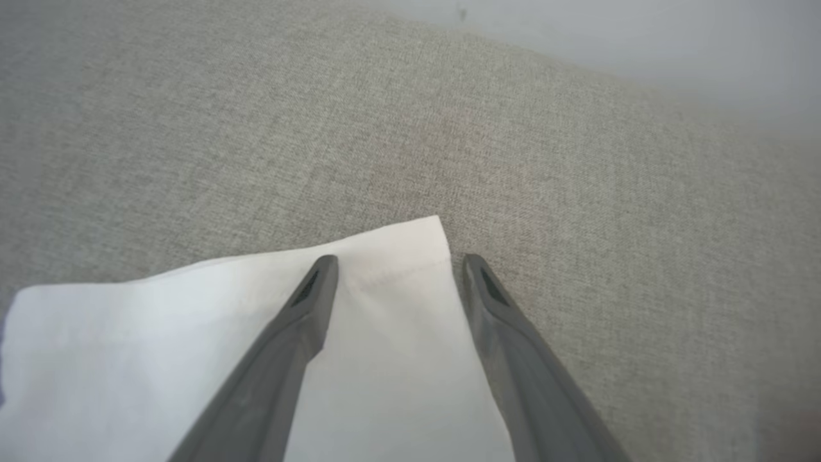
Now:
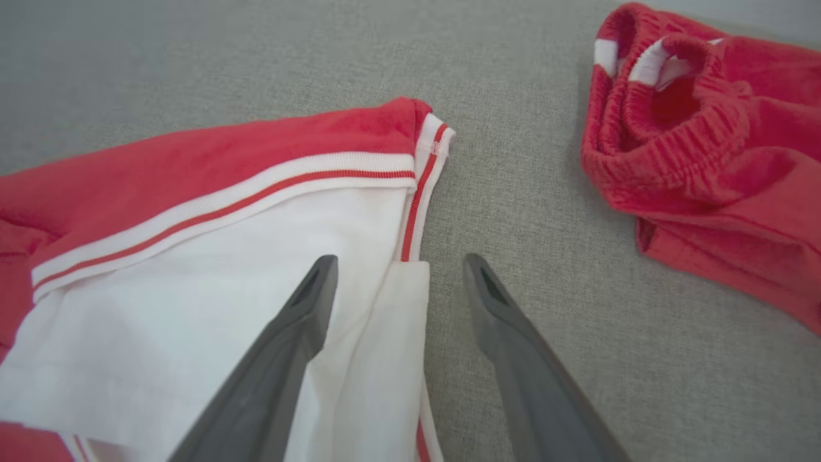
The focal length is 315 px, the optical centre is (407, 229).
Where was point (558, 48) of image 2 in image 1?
[718, 374]
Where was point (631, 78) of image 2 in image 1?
out of view
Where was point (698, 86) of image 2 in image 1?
out of view
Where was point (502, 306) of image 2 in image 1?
on the gripper
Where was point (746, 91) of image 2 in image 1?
out of view
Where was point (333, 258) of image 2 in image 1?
on the gripper
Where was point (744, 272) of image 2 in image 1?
out of view
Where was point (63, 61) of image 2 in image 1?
out of view
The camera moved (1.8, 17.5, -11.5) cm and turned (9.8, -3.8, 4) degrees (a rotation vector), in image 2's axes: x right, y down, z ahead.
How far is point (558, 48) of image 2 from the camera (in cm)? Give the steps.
Same point in image 1: (718, 374)
Lens distortion: too large to triangulate
Depth ≈ 20.0 cm
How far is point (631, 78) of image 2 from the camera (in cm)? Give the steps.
Same point in image 1: out of view, so can't triangulate
Depth ≈ 14.2 cm
